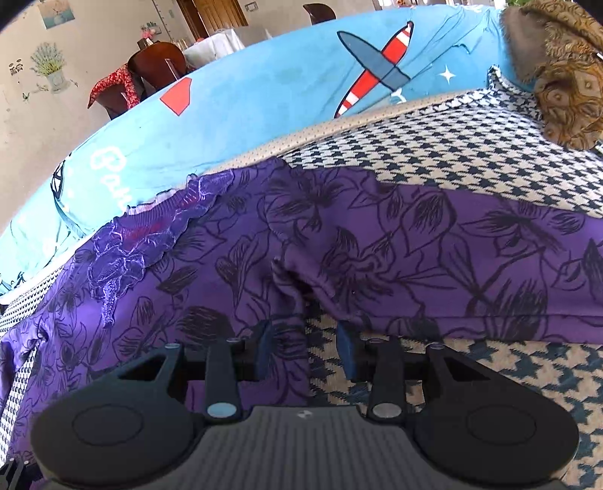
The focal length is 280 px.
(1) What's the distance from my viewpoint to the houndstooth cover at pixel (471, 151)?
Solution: 9.3 inches.
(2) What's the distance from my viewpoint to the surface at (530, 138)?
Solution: 8.7 inches.
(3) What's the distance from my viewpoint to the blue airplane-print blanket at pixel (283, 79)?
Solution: 13.3 inches.
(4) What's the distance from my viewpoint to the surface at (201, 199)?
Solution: 13.1 inches.
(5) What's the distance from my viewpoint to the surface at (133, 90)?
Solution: 43.2 inches.
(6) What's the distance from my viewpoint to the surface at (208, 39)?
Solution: 50.4 inches.
